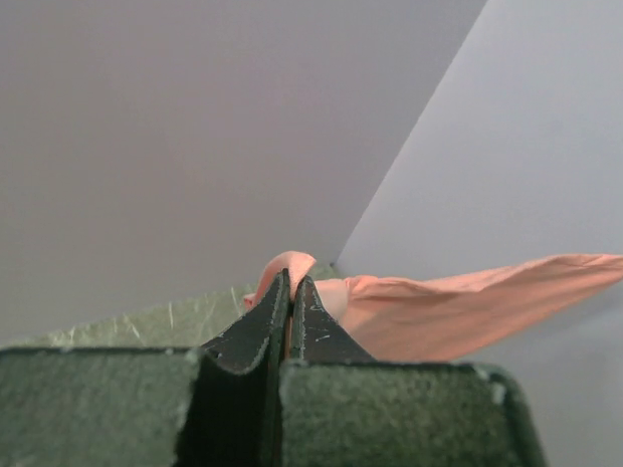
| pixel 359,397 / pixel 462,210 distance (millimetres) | 907 |
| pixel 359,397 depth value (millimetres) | 31 |
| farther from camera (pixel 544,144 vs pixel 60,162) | pixel 544,144 |
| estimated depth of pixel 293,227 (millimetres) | 922 |
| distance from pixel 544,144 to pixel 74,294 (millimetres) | 889 |
